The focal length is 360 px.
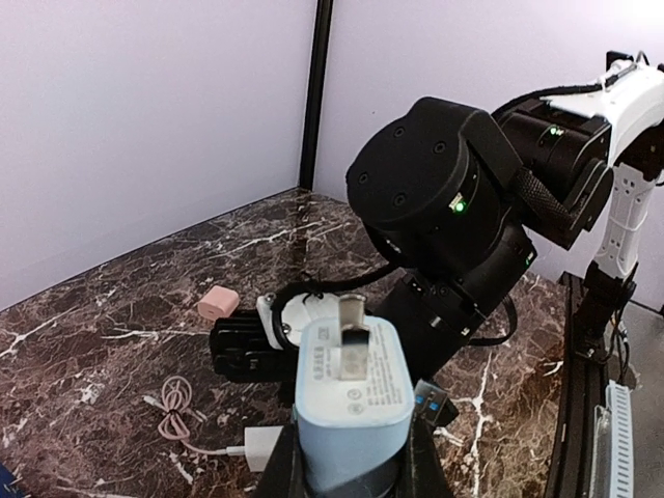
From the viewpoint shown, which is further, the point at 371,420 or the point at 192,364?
the point at 192,364

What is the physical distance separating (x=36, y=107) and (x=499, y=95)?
0.85 m

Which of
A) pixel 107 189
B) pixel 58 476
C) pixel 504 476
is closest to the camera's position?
pixel 504 476

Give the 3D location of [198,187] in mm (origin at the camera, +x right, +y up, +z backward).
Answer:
(-263, 133, -712)

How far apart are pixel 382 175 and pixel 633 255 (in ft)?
1.56

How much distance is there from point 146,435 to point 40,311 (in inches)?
11.11

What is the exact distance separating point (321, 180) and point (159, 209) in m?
0.50

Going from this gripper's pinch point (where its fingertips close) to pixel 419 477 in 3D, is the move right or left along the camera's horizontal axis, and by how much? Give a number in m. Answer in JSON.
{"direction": "right", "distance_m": 0.018}

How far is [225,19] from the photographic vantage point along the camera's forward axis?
23.24 inches

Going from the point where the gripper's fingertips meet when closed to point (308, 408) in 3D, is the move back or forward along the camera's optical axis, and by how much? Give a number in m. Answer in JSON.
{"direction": "back", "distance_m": 0.020}

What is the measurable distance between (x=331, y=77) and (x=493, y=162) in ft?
2.77

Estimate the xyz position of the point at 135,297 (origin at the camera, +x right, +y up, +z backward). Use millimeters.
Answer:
(-278, -69, -474)

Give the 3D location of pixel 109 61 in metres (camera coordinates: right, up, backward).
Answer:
(-0.342, 0.301, -0.443)

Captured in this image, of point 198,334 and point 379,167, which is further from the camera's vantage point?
point 198,334

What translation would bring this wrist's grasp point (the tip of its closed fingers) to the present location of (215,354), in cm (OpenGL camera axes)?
(-5.3, 0.6, -6.3)

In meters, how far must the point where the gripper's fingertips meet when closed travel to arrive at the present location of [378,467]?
0.02

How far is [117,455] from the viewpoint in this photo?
0.26 meters

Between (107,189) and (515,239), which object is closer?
(515,239)

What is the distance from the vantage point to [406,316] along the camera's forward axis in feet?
0.64

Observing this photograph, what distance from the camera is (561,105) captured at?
0.634 ft

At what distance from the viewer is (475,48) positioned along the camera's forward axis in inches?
25.18

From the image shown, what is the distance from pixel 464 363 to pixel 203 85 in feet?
2.17

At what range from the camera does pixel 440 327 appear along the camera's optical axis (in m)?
0.19

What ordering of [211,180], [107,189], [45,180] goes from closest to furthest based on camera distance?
1. [45,180]
2. [107,189]
3. [211,180]

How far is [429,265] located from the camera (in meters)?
0.16

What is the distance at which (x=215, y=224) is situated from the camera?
705mm

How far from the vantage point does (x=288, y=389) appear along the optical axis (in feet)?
0.86
